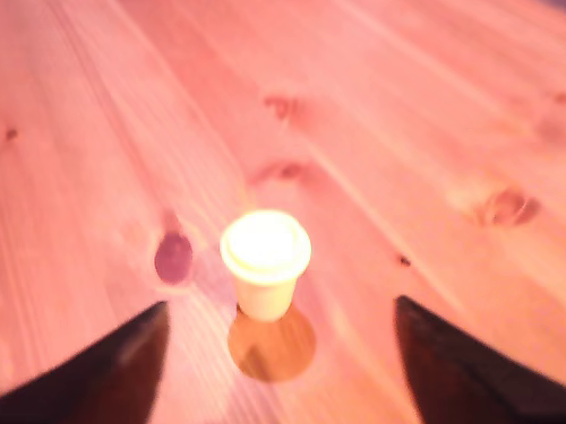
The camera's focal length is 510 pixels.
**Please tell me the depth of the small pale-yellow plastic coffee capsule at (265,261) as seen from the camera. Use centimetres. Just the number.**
20.1

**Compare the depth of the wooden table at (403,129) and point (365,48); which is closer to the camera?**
wooden table at (403,129)

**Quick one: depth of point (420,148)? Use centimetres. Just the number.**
32.9

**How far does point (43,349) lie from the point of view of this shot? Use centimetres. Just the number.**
21.6

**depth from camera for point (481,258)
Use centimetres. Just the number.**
26.5

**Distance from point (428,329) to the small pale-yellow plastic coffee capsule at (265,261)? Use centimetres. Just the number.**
9.9

